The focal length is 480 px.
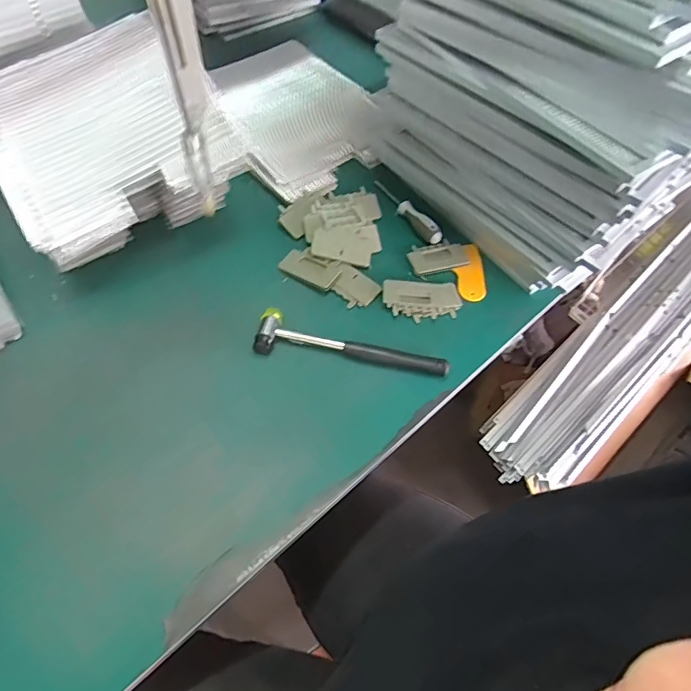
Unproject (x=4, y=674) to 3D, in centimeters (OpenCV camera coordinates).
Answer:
(-38.9, 37.5, 54.6)

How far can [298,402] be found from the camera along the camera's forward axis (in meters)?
0.688

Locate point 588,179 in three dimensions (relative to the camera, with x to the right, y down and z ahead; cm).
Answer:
(25.5, -17.3, 50.2)

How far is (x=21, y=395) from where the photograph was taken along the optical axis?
63.2 centimetres

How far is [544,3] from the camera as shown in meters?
0.428

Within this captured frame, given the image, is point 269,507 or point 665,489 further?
point 269,507

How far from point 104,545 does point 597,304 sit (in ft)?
3.632

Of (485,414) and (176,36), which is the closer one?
(176,36)

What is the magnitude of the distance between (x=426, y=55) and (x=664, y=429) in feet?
3.003

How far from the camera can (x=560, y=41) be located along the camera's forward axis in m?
0.437

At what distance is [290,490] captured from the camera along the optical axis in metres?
0.705

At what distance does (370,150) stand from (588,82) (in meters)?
0.395

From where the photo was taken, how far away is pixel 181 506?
2.268 ft

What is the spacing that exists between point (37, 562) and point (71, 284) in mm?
362

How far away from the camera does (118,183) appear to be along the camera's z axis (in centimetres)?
55.2

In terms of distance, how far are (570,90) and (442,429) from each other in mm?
966

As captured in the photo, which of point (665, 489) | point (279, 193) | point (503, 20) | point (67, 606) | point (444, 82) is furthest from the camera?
point (279, 193)

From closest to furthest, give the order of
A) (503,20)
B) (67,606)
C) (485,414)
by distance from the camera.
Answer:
(503,20) < (67,606) < (485,414)

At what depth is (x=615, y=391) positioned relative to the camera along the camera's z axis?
80.7cm

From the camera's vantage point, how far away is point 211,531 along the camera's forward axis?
0.693 m

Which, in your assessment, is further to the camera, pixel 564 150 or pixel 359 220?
pixel 359 220

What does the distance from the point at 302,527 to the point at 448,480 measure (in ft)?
2.894

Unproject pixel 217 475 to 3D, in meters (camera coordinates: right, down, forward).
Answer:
(-0.189, 0.192, 0.705)
